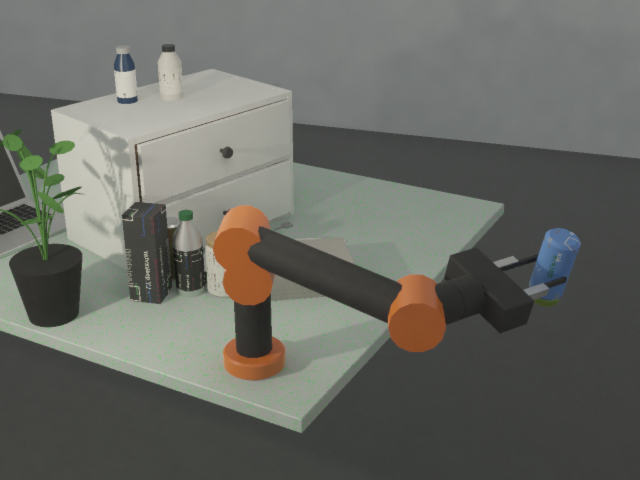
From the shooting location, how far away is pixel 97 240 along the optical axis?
2184 millimetres

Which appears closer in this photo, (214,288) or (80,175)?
(214,288)

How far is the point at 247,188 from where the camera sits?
7.369ft

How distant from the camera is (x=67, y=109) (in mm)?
2147

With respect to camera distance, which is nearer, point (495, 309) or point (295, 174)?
point (495, 309)

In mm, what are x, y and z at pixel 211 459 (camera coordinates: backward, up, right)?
(-2822, -659, -326)

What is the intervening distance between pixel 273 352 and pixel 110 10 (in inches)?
176.13

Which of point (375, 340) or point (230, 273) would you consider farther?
point (375, 340)

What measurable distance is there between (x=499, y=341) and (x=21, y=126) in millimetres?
3457

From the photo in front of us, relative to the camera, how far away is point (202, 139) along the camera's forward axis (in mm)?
2095

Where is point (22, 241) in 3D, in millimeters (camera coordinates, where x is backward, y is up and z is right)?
(-2241, -4, -710)

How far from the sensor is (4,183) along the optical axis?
2425 millimetres

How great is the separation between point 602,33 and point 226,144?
334.9 centimetres

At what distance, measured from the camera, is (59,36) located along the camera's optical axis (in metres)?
5.94

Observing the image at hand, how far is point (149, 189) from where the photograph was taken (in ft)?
6.65

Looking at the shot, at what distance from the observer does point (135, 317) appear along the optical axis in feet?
6.37

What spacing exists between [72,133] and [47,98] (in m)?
4.27
